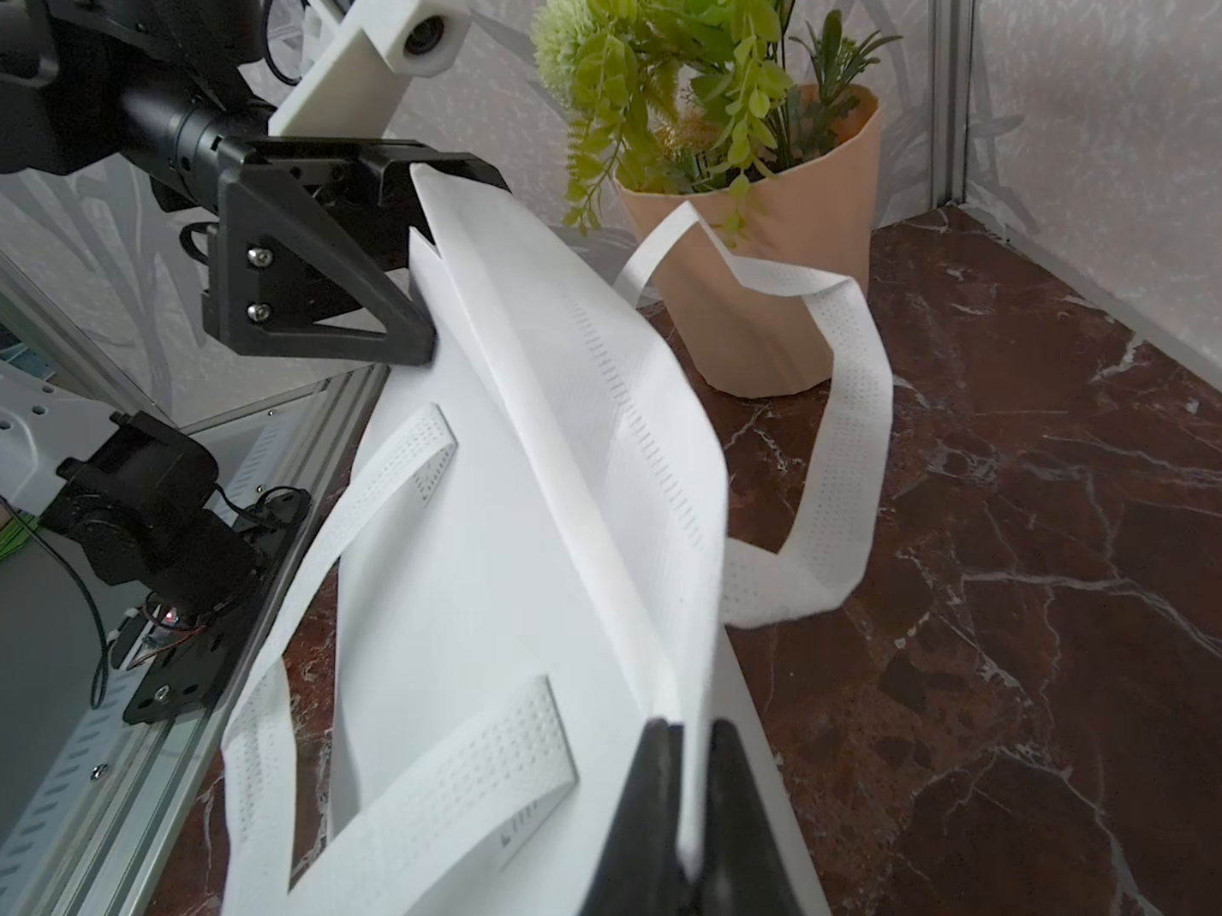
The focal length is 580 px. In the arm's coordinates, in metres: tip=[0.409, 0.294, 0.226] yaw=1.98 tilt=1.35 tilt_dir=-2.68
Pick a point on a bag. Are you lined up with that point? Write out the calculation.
Bag: pixel (558, 371)
Where the gripper would land if lowered straight down: (689, 743)
Gap right in the picture ~ -0.031 m
Gap up in the picture ~ 0.083 m
Picture right, in the arm's axes = (cos(yaw), sin(yaw)) = (cos(1.98), sin(1.98)) = (-0.398, 0.917)
Picture up, in the arm's axes = (-sin(yaw), cos(yaw)) = (-0.917, -0.398)
Move = gap right * picture right + gap up * picture up = -0.031 * (-0.398, 0.917) + 0.083 * (-0.917, -0.398) = (-0.064, -0.061) m
New position = tip + move = (0.409, 0.294) + (-0.064, -0.061) = (0.345, 0.233) m
Distance to move = sqrt((-0.064)**2 + (-0.061)**2) = 0.088 m
Lined up (within 0.02 m)? 0.088 >= 0.02, so no
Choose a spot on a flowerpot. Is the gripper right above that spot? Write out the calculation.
Flowerpot: pixel (758, 347)
Where the gripper would land if lowered straight down: (689, 743)
Gap right in the picture ~ 0.016 m
Gap up in the picture ~ 0.336 m
Picture right, in the arm's axes = (cos(yaw), sin(yaw)) = (cos(1.98), sin(1.98)) = (-0.398, 0.917)
Picture up, in the arm's axes = (-sin(yaw), cos(yaw)) = (-0.917, -0.398)
Move = gap right * picture right + gap up * picture up = 0.016 * (-0.398, 0.917) + 0.336 * (-0.917, -0.398) = (-0.314, -0.119) m
New position = tip + move = (0.409, 0.294) + (-0.314, -0.119) = (0.095, 0.175) m
Distance to move = sqrt((-0.314)**2 + (-0.119)**2) = 0.336 m
Lined up (within 0.02 m)? 0.336 >= 0.02, so no
